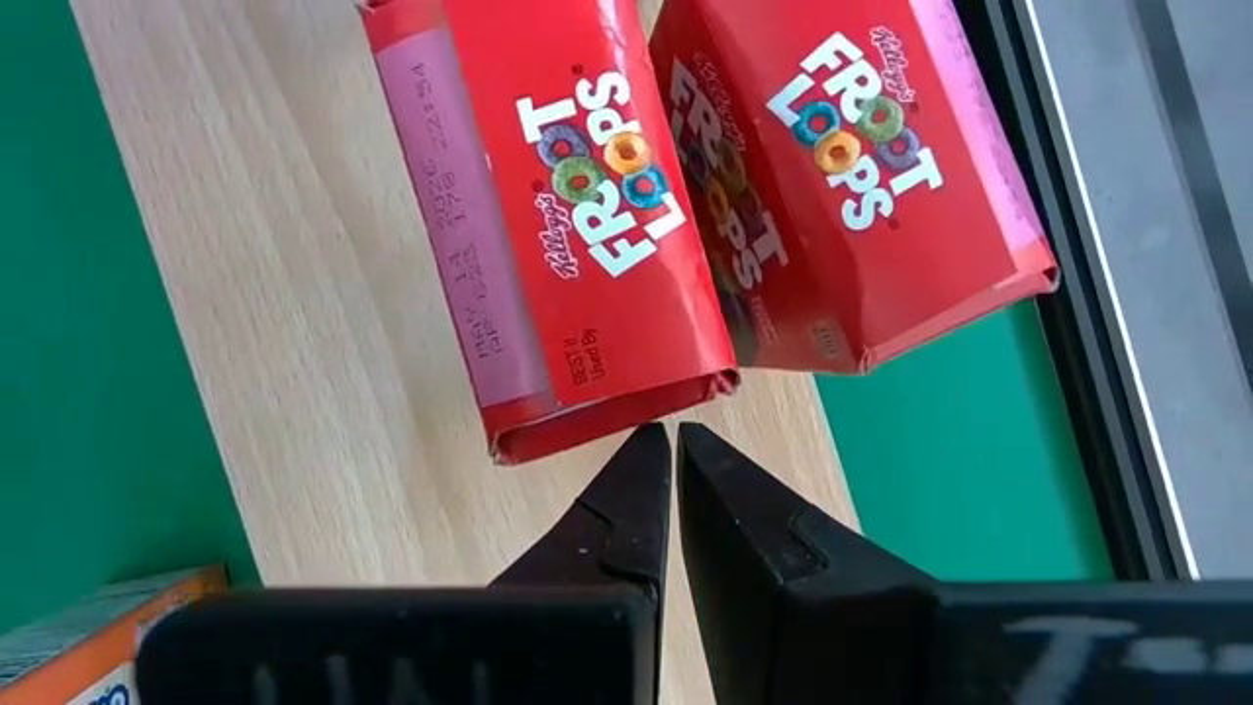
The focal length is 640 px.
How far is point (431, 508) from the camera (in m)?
0.21
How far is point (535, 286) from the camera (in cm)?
9.2
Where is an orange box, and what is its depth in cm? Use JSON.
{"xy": [67, 655], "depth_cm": 16.3}
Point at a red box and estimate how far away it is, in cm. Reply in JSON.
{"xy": [519, 85], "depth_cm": 9.2}
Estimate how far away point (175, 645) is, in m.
0.04
